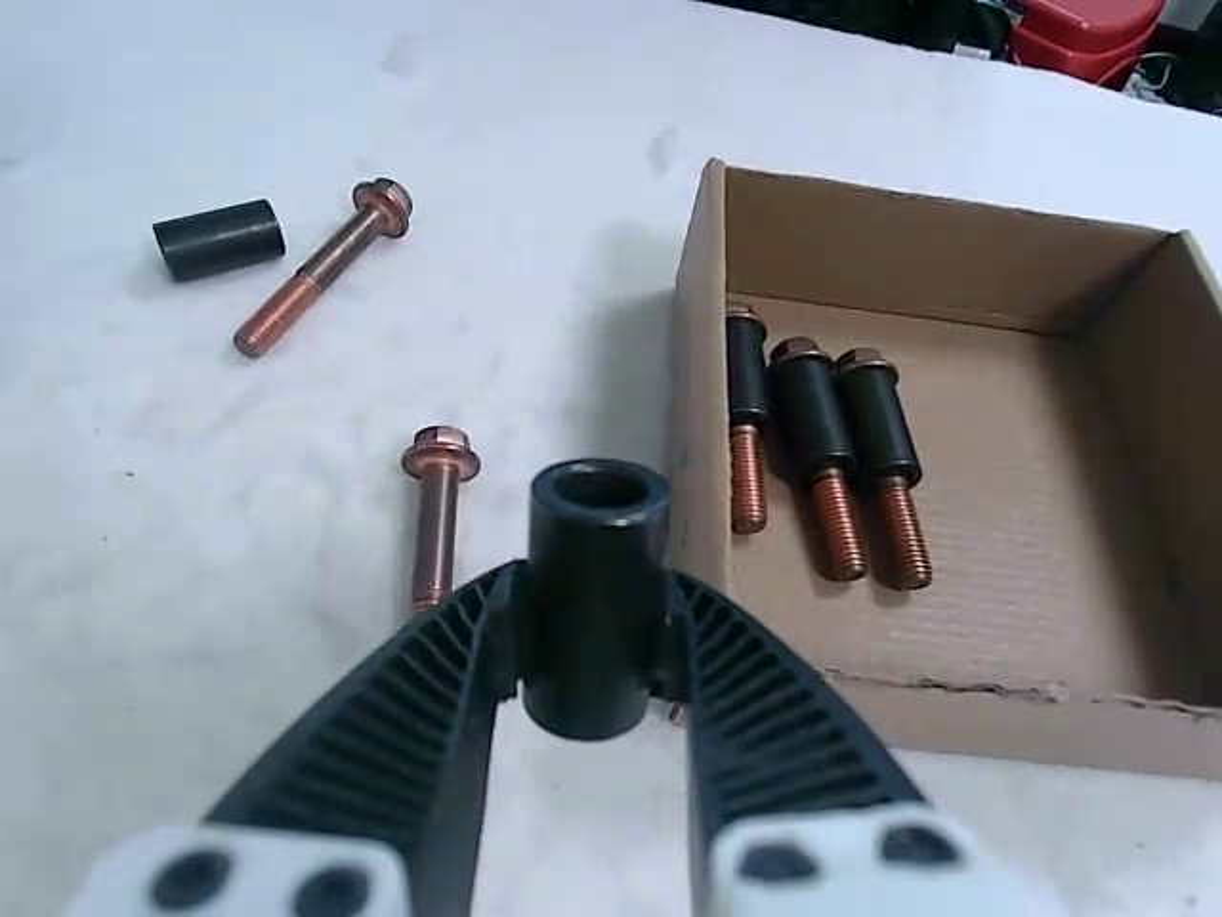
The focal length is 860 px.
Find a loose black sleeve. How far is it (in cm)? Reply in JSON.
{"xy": [220, 237], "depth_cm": 28.5}
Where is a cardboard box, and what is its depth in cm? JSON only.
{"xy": [1070, 526], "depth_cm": 28.7}
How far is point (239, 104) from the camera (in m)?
0.353
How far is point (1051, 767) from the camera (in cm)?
23.5
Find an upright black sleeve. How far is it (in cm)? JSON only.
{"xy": [596, 583], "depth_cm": 11.9}
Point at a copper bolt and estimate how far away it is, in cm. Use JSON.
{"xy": [436, 518], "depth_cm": 24.2}
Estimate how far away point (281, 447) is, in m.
0.255
